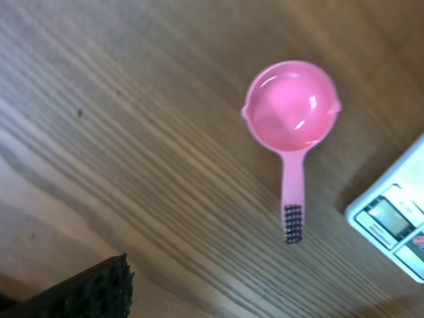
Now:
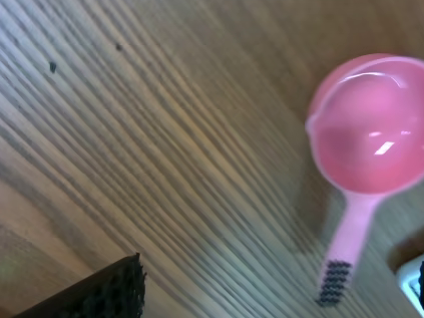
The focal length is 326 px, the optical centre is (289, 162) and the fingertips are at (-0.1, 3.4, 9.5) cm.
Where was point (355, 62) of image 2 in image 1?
[263, 70]
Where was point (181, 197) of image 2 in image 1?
[177, 185]
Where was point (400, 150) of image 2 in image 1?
[312, 119]
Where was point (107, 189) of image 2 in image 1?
[125, 189]
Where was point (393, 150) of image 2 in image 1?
[308, 120]
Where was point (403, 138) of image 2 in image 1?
[312, 111]
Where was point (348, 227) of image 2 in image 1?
[289, 177]
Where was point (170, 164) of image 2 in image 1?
[164, 163]
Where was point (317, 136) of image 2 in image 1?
[251, 119]
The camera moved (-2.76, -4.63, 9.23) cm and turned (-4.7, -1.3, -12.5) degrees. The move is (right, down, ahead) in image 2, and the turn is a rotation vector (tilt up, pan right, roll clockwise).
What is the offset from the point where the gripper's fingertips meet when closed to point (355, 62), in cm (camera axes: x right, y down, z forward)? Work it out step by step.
In image 1: (263, 70)
Lens distortion: small
Without the rotation = (263, 70) rotated by (4.7, 1.3, 12.5) degrees = (294, 38)
Parallax in x = 294 - 355 = -61 px
Pixels from centre = 294 - 289 = 5 px
Depth = (focal length · move right - pixels from centre · move ahead) / parallax = (326 · (-2.76) - 5 · 9.23) / (-61) = (-899.76 - 46.15) / (-61) = -945.91 / (-61) = 15.5 cm
Right of the camera = (x - centre x) · depth / focal length = (355 - 289) · 15.5 / 326 = 3.1 cm
Down from the camera = (y - centre y) · depth / focal length = (62 - 162) · 15.5 / 326 = -4.8 cm
Offset = (right, down, depth) - fingertips = (3.1, -4.8, 15.5) - (-0.1, 3.4, 9.5) = (3.2, -8.2, 6.0) cm
If I closed now, would that point be between the fingertips? no
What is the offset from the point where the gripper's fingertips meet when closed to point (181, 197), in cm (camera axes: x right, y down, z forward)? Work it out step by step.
In image 1: (177, 185)
Lens distortion: small
Without the rotation = (177, 185) rotated by (4.7, 1.3, 12.5) degrees = (186, 135)
Parallax in y = 135 - 197 = -62 px
Pixels from centre = 135 - 162 = -27 px
Depth = (focal length · move down - pixels from centre · move ahead) / parallax = (326 · (-4.63) - (-27) · 9.23) / (-62) = (-1509.38 - (-249.21)) / (-62) = -1260.17 / (-62) = 20.3 cm
Right of the camera = (x - centre x) · depth / focal length = (181 - 289) · 20.3 / 326 = -6.7 cm
Down from the camera = (y - centre y) · depth / focal length = (197 - 162) · 20.3 / 326 = 2.2 cm
Offset = (right, down, depth) - fingertips = (-6.7, 2.2, 20.3) - (-0.1, 3.4, 9.5) = (-6.6, -1.2, 10.8) cm
If I closed now, would that point be between the fingertips? no
